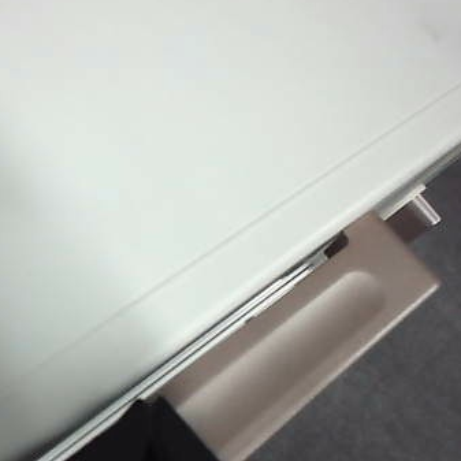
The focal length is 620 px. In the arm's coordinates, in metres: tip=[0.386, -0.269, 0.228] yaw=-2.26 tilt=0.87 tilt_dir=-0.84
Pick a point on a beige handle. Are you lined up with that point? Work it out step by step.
Beige handle: at (305, 348)
Going straight down, the gripper lands at: (156, 415)
Error right in the image ≈ 0.036 m
Error up in the image ≈ 0.018 m
Image right, in the arm's axes = (cos(yaw), sin(yaw)) = (cos(-2.26), sin(-2.26)) = (-0.636, -0.772)
Image up, in the arm's axes = (-sin(yaw), cos(yaw)) = (0.772, -0.636)
Move = error right × image right + error up × image up = 0.036 × (-0.636, -0.772) + 0.018 × (0.772, -0.636) = (-0.009, -0.039) m
Target = tip + move = (0.386, -0.269) + (-0.009, -0.039) = (0.377, -0.308) m
Distance to move = √((-0.009)² + (-0.039)²) = 0.040 m
Lined up (within 0.02 m)? 0.040 ≥ 0.02, so no
